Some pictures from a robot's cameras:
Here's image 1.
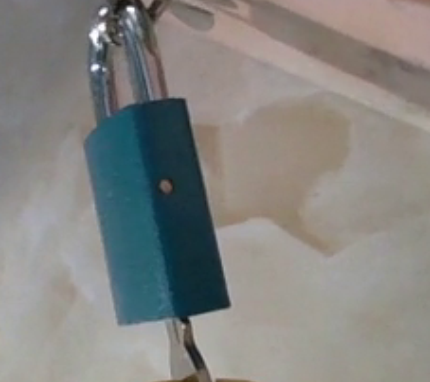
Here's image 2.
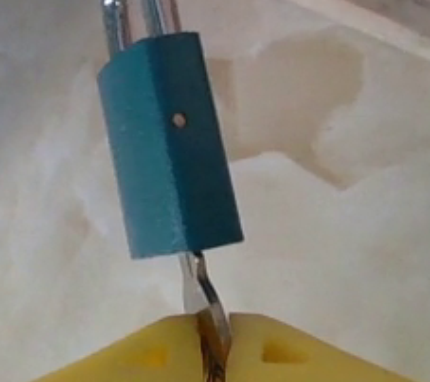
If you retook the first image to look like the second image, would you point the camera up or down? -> down
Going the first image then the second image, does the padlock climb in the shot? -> yes
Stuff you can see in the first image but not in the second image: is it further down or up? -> up
